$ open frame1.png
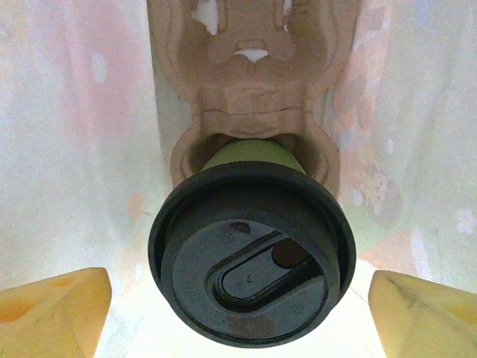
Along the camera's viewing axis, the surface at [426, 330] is 0.068 m out.
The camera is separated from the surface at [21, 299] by 0.073 m.
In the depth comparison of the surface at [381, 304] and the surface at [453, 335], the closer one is the surface at [453, 335].
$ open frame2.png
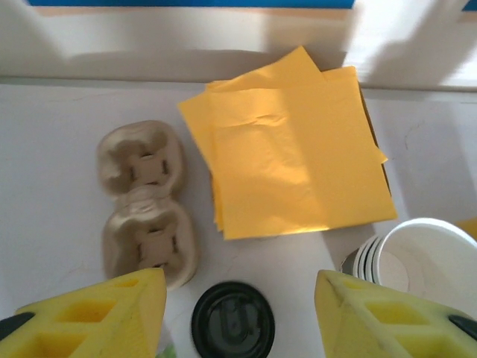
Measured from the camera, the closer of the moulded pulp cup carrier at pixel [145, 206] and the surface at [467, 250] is the surface at [467, 250].
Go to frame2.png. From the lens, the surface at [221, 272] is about 0.382 m away.
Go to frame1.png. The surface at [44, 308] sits 0.066 m from the camera.
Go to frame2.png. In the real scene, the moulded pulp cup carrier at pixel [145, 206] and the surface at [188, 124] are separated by 0.118 m, point to point.
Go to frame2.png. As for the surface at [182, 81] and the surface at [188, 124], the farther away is the surface at [182, 81].
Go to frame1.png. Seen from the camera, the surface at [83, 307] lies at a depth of 0.080 m.
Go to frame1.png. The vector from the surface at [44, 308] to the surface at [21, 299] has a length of 0.012 m.
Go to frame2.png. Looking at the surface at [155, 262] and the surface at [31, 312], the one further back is the surface at [155, 262].
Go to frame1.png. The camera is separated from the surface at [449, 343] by 0.061 m.
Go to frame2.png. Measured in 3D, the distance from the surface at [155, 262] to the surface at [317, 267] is 0.206 m.
